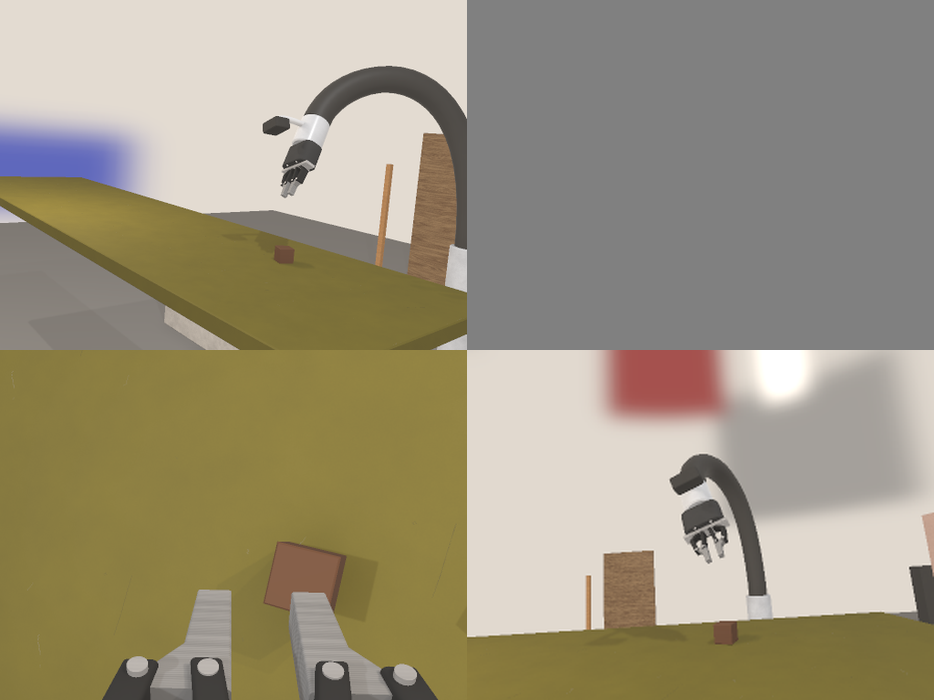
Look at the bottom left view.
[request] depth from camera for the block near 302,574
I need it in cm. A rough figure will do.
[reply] Seen from the camera, the block near 302,574 lies at a depth of 25 centimetres.
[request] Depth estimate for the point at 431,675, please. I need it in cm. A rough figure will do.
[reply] Along the camera's viewing axis, the point at 431,675 is 26 centimetres out.
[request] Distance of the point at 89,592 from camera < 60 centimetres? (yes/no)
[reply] Yes
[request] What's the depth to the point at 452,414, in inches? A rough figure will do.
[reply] The distance from the camera to the point at 452,414 is 10 inches.
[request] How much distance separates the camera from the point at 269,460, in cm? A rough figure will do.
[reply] From the viewpoint of this photo, the point at 269,460 is 29 centimetres away.
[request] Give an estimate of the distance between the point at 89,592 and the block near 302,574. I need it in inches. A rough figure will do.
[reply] Measured in 3D, the distance from the point at 89,592 to the block near 302,574 is 6 inches.
